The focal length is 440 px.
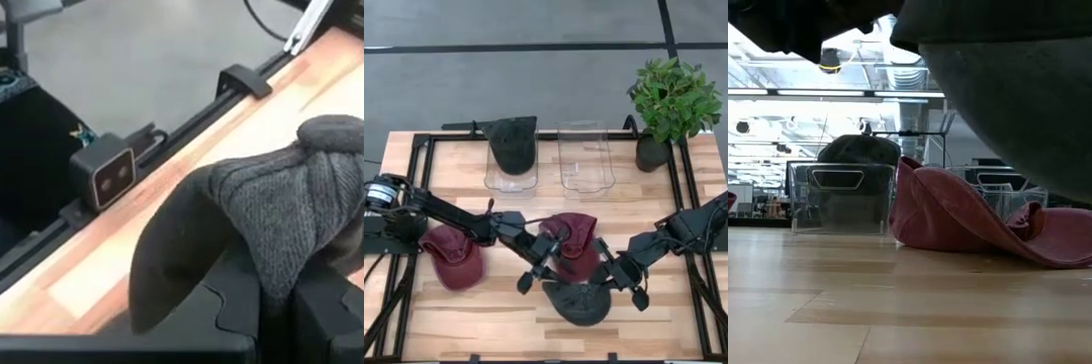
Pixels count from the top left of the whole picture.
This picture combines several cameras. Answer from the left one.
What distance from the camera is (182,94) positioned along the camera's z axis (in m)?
1.79

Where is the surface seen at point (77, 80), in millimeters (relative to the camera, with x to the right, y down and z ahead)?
(-423, -420, 1814)

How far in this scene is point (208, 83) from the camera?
1846 mm

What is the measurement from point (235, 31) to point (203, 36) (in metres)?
0.18

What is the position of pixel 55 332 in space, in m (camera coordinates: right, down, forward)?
(-0.085, 0.102, 0.306)

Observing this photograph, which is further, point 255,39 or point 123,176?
point 255,39

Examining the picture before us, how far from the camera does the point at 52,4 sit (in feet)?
2.63

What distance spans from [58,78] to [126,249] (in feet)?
5.27

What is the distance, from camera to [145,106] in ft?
5.67

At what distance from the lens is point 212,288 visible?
0.07 metres

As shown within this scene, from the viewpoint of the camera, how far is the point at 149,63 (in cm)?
191.1

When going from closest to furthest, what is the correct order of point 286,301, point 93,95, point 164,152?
point 286,301 < point 164,152 < point 93,95

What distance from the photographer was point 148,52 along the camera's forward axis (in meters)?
1.96

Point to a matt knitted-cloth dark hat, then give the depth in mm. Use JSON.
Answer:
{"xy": [306, 202], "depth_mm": 90}

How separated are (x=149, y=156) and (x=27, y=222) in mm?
406

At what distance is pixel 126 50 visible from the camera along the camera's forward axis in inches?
77.38

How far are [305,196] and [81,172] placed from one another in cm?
26.5

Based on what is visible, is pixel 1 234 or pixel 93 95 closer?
pixel 1 234
